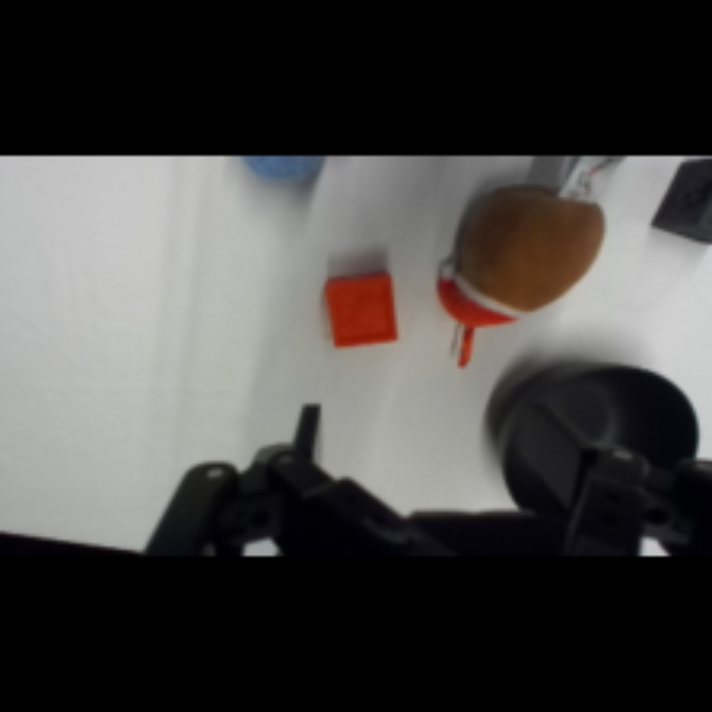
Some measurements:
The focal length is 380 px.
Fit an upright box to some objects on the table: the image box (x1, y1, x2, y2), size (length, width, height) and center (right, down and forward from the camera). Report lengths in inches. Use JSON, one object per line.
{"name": "brown plush toy", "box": [439, 188, 604, 366], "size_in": [5.6, 3.5, 3.3], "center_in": [4.6, -2.9, 12.6]}

